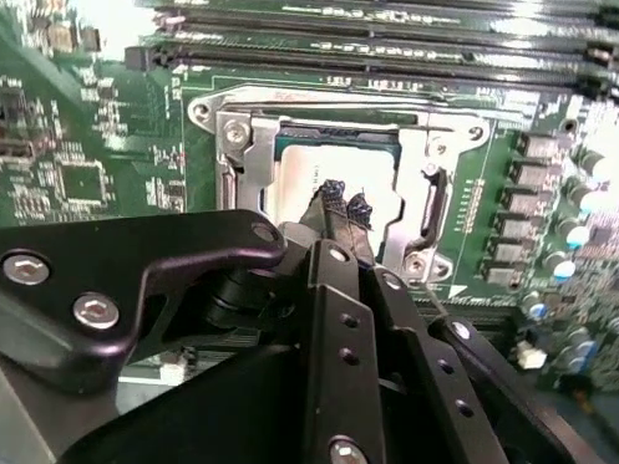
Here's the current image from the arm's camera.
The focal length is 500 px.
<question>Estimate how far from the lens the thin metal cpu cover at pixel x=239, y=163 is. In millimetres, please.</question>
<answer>174 millimetres.</answer>
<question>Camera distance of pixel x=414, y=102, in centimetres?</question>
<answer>17 centimetres.</answer>
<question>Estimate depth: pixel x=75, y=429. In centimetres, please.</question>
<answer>6 centimetres.</answer>
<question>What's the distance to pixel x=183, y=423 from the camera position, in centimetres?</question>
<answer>6 centimetres.</answer>
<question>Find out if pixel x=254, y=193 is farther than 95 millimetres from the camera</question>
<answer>Yes.</answer>
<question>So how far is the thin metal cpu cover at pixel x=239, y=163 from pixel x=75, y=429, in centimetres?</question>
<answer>12 centimetres.</answer>
